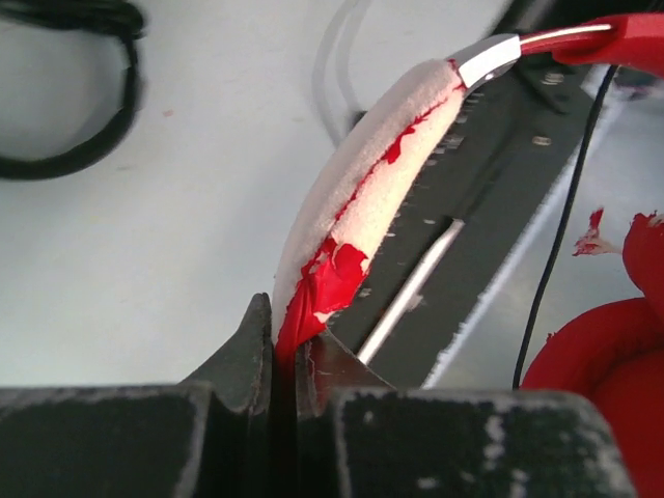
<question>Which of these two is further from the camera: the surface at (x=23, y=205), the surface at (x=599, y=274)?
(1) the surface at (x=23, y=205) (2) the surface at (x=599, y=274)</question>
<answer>2</answer>
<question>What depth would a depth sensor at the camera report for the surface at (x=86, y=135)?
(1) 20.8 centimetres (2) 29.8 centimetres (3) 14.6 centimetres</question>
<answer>2</answer>
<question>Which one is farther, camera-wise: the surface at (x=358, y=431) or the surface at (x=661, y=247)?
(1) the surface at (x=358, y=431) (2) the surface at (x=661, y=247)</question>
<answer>2</answer>
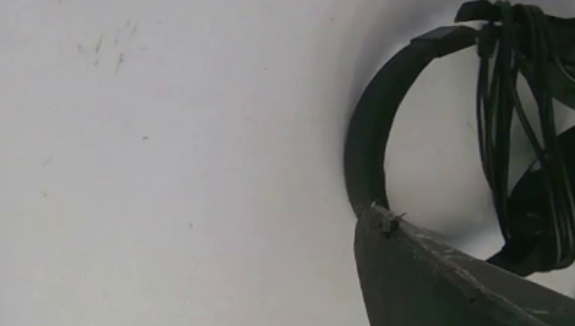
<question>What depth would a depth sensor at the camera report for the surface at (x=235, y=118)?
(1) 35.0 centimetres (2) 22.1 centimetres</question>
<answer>1</answer>
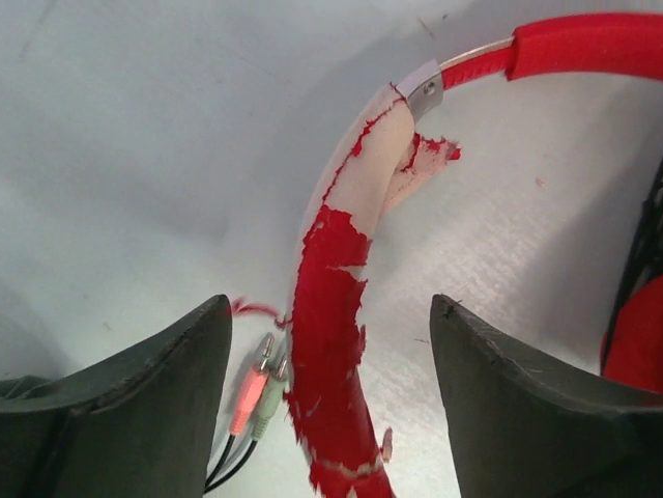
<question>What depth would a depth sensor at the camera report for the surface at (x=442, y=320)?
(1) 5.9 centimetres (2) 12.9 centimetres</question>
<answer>2</answer>
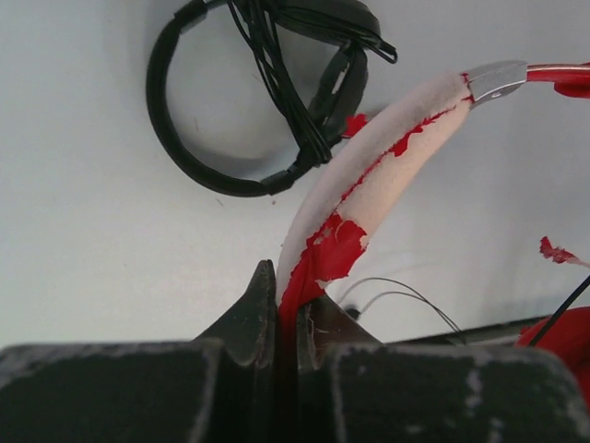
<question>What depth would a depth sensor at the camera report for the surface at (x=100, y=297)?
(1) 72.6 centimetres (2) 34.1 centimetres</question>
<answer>2</answer>
